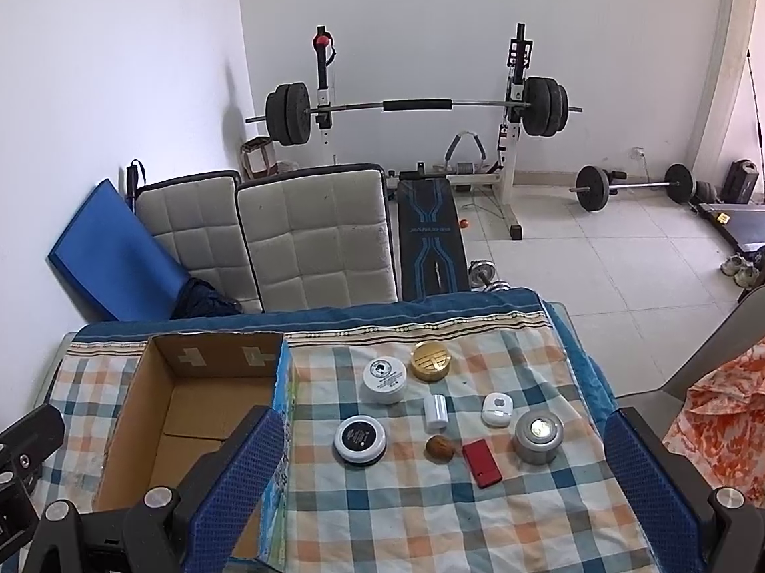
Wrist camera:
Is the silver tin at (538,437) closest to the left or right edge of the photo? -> right
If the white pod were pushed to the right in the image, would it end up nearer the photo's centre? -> no
